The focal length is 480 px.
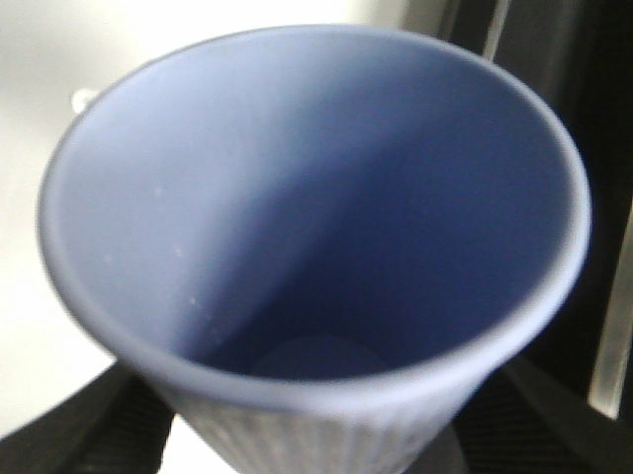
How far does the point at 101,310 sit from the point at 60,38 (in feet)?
1.192

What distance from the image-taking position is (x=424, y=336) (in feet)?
0.427

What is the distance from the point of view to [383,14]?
1.186 feet

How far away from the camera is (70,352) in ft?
1.176

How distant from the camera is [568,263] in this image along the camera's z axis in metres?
0.067

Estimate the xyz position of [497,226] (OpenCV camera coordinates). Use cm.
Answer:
(3.5, 0.0, 9.6)

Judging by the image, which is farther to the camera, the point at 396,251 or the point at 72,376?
the point at 72,376

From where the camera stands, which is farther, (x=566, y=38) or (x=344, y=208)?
(x=566, y=38)

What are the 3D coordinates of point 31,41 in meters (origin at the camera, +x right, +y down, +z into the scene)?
(-0.210, -0.134, 0.354)

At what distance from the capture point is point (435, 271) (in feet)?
0.396

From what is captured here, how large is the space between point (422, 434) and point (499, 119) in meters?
0.060

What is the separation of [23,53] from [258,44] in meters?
0.333

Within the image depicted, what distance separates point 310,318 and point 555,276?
10.3 cm

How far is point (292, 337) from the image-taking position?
161mm

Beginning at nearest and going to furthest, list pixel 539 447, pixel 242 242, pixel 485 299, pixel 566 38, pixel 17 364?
pixel 539 447
pixel 485 299
pixel 242 242
pixel 566 38
pixel 17 364

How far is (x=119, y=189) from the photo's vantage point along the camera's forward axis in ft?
0.299

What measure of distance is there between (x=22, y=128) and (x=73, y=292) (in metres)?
0.354

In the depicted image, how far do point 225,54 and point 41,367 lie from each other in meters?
0.345

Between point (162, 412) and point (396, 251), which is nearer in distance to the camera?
point (162, 412)

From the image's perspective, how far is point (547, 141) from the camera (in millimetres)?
82

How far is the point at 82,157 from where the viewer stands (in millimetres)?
82

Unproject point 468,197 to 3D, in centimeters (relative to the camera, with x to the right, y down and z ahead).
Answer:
(3.2, -0.6, 10.4)

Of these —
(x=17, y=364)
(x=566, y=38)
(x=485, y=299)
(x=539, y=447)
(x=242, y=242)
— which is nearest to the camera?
(x=539, y=447)
